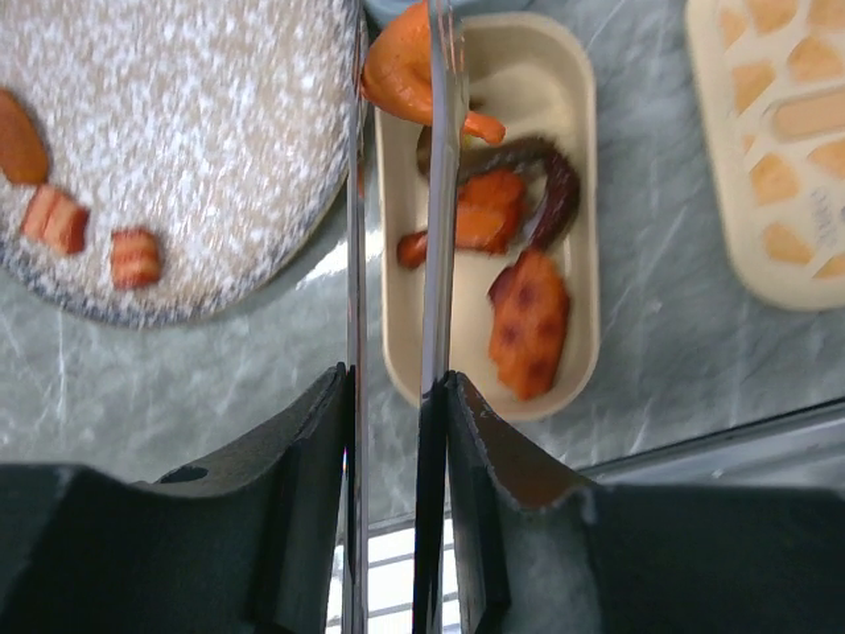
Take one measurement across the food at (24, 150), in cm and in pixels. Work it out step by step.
True size ≈ 4.7 cm
Opposite edges: (24, 108), (24, 184)
Apparent size = 184 − 108 = 76 px
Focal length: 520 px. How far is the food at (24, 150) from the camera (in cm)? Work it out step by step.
Depth = focal length × true size / apparent size = 520 × 4.7 / 76 = 32.2 cm
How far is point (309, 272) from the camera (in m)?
0.304
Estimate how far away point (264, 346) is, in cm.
31.2
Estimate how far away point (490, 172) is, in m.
0.258
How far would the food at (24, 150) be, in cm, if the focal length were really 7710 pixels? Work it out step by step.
Depth = focal length × true size / apparent size = 7710 × 4.7 / 76 = 476.8 cm
